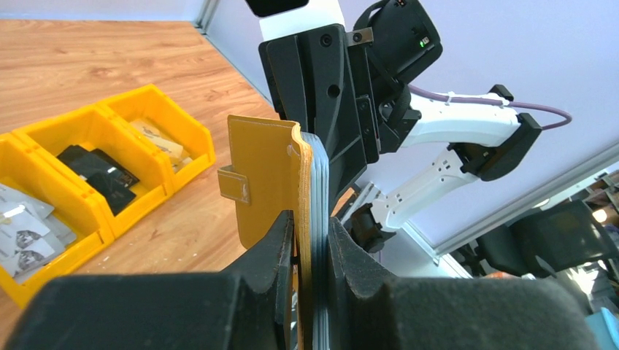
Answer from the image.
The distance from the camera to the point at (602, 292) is 3.70 metres.
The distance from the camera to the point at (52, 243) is 0.39 metres.
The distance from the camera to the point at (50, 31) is 0.62 metres.
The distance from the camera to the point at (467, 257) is 2.49 metres.
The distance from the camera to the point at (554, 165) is 0.74 metres.
